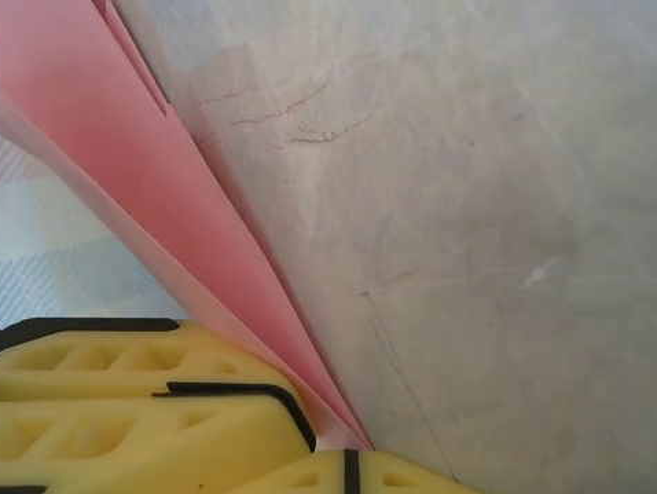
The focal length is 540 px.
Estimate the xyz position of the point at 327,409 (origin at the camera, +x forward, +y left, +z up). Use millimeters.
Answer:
(93, 0, -28)

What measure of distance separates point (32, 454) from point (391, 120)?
0.068 m

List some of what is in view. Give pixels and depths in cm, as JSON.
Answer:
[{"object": "paper", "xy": [120, 152], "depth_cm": 13.2}]

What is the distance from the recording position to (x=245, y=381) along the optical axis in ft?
0.300

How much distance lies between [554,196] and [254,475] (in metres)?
0.060

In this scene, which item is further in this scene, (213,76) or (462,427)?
(213,76)

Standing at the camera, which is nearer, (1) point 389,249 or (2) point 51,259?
(1) point 389,249

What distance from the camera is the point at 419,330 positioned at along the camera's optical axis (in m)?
0.075

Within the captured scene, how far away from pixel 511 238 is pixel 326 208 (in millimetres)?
33

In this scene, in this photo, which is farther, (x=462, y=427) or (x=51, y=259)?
(x=51, y=259)

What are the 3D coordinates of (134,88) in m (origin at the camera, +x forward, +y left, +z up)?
(0.126, 0.044, 0.036)

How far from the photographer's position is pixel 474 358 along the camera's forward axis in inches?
2.67

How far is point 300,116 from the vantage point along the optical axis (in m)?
0.084

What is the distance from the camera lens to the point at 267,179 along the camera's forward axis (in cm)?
9.6

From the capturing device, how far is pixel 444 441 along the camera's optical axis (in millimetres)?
76

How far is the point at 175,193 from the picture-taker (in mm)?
118

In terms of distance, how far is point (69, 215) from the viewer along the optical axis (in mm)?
217
